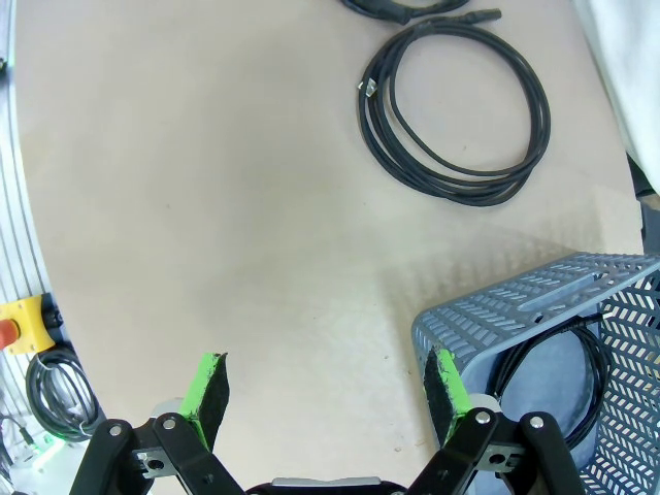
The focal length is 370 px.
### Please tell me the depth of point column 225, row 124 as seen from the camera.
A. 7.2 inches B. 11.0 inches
B

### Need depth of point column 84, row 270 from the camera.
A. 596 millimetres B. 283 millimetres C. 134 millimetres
B

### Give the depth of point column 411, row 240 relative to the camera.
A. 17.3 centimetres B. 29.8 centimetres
B

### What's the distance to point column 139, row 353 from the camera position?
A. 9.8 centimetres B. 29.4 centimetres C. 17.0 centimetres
B

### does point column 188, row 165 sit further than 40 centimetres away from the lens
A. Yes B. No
B

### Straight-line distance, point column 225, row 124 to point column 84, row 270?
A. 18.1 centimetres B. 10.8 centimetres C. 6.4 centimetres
A

